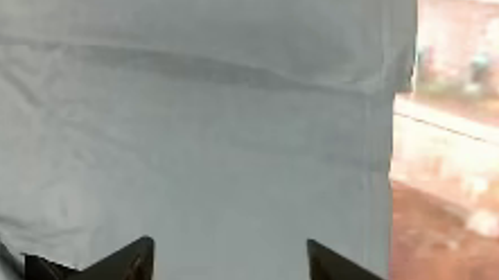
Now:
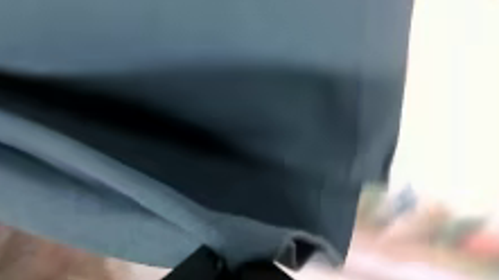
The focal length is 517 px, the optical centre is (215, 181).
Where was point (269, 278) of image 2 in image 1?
on the gripper
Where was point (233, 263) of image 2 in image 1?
on the gripper
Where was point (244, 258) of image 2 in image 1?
on the gripper
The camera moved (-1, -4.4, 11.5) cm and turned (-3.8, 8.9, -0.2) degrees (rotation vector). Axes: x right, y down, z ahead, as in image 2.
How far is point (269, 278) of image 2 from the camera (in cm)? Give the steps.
Match in image 1: it moves with the camera, so can't triangulate
Depth by eye ≈ 12.9 cm
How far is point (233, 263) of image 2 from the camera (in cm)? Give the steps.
Match in image 1: it moves with the camera, so can't triangulate
Depth by eye ≈ 14.6 cm
